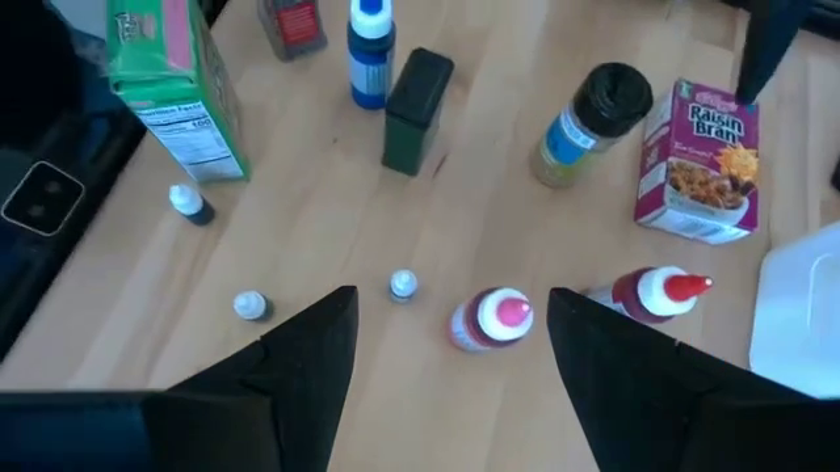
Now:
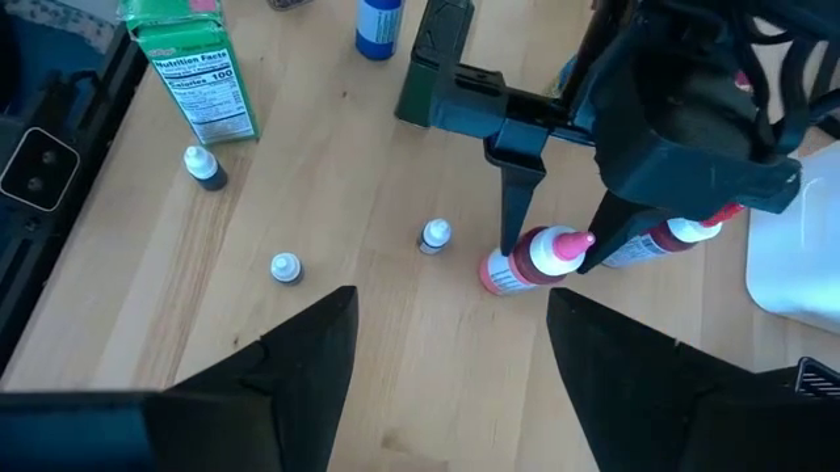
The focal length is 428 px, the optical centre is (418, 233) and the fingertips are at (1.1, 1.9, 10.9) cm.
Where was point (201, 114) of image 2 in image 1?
[187, 157]
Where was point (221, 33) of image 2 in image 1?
[194, 88]
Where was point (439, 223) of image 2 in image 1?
[402, 275]
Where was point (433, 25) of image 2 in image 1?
[409, 84]
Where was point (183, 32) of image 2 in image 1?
[159, 87]
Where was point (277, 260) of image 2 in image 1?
[240, 299]
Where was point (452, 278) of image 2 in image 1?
[419, 329]
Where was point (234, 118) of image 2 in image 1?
[220, 161]
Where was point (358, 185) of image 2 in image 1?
[337, 229]
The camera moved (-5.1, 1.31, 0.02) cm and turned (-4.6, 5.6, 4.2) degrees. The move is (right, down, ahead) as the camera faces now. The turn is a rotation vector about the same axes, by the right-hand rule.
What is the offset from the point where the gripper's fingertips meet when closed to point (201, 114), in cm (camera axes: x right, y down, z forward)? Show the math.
Same point in image 1: (187, 157)
Lens distortion: small
With the camera's turn undone = (187, 157) rotated by (4.6, -5.6, -4.2) degrees = (118, 135)
Parallax in x = 118 − 201 = -83 px
Pixels from centre = 118 − 418 = -300 px
Depth = (focal length × move right − pixels from centre × move ahead) / parallax = (428 × (-5.1) − (-300) × 0.02) / (-83) = (-2182.8 − (-6)) / (-83) = -2176.8 / (-83) = 26.2 cm
Right of the camera ≈ -13.5 cm
Down from the camera ≈ -7.3 cm
Offset = (right, down, depth) − fingertips = (-13.5, -7.3, 26.2) − (1.1, 1.9, 10.9) = (-14.6, -9.2, 15.3) cm
Would closing now pinch that exact spot? no
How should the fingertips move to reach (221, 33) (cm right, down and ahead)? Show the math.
Same point in image 1: (194, 88)
Lens distortion: small
With the camera's turn undone = (194, 88) rotated by (4.6, -5.6, -4.2) degrees = (117, 58)
Parallax in x = 117 − 221 = -104 px
Pixels from centre = 117 − 418 = -301 px
Depth = (focal length × move right − pixels from centre × move ahead) / parallax = (428 × (-5.1) − (-301) × 0.02) / (-104) = (-2182.8 − (-6.02)) / (-104) = -2176.78 / (-104) = 20.9 cm
Right of the camera ≈ -9.7 cm
Down from the camera ≈ -9.9 cm
Offset = (right, down, depth) − fingertips = (-9.7, -9.9, 20.9) − (1.1, 1.9, 10.9) = (-10.8, -11.8, 10.0) cm
Would closing now pinch that exact spot? no
